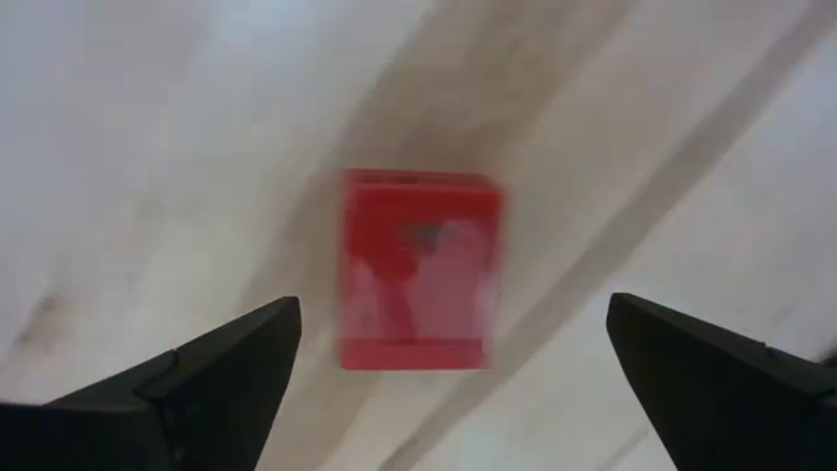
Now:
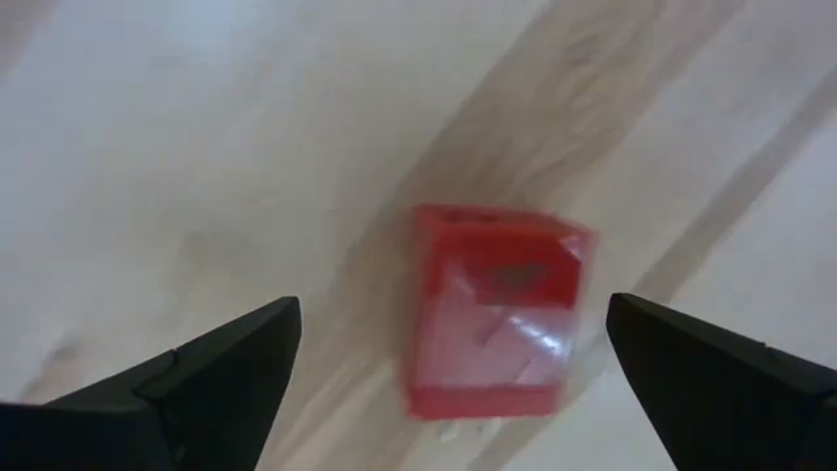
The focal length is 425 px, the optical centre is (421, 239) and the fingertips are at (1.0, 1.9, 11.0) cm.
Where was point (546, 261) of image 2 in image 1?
[463, 217]
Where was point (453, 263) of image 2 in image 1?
[369, 221]
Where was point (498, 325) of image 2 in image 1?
[420, 279]
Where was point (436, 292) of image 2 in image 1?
[354, 248]
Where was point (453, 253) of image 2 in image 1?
[369, 211]
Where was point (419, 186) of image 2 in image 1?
[348, 151]
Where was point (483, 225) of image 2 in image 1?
[400, 186]
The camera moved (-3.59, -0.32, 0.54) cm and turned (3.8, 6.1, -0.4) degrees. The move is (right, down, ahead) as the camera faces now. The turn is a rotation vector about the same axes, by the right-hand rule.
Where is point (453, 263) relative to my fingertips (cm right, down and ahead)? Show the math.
In image 1: (369, 221)
Lens distortion: small
With the camera's turn undone = (369, 221) rotated by (-3.8, -6.1, 0.4) degrees = (322, 249)
Parallax in x = 322 - 453 = -131 px
Pixels from centre = 322 - 421 = -99 px
Depth = (focal length * move right - pixels from centre * move ahead) / parallax = (425 * (-3.59) - (-99) * 0.54) / (-131) = (-1525.75 - (-53.46)) / (-131) = -1472.29 / (-131) = 11.2 cm
Right of the camera = (x - centre x) * depth / focal length = (453 - 421) * 11.2 / 425 = 0.8 cm
Down from the camera = (y - centre y) * depth / focal length = (263 - 239) * 11.2 / 425 = 0.6 cm
From the fingertips = (right, down, depth) - fingertips = (0.8, 0.6, 11.2) - (1.0, 1.9, 11.0) = (-0.2, -1.3, 0.2) cm
Between the fingers? maybe
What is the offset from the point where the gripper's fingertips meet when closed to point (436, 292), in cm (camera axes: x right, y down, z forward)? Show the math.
In image 1: (354, 248)
Lens distortion: small
With the camera's turn undone = (354, 248) rotated by (-3.8, -6.1, 0.4) degrees = (306, 276)
Parallax in x = 306 - 436 = -130 px
Pixels from centre = 306 - 421 = -115 px
Depth = (focal length * move right - pixels from centre * move ahead) / parallax = (425 * (-3.59) - (-115) * 0.54) / (-130) = (-1525.75 - (-62.1)) / (-130) = -1463.65 / (-130) = 11.3 cm
Right of the camera = (x - centre x) * depth / focal length = (436 - 421) * 11.3 / 425 = 0.4 cm
Down from the camera = (y - centre y) * depth / focal length = (292 - 239) * 11.3 / 425 = 1.4 cm
From the fingertips = (right, down, depth) - fingertips = (0.4, 1.4, 11.3) - (1.0, 1.9, 11.0) = (-0.6, -0.5, 0.3) cm
Between the fingers? yes
